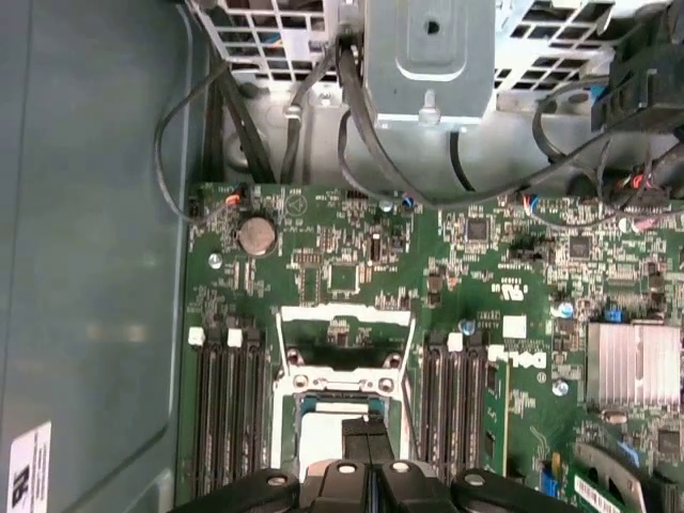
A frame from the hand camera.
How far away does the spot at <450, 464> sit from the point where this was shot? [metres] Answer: 0.229 metres
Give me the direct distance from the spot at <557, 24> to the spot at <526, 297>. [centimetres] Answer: 13.5 centimetres
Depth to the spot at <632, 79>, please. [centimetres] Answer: 17.0 centimetres
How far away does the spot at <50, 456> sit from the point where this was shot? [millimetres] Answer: 135 millimetres
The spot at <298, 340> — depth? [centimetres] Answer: 23.6 centimetres
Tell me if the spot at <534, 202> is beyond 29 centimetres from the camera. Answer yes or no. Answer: No
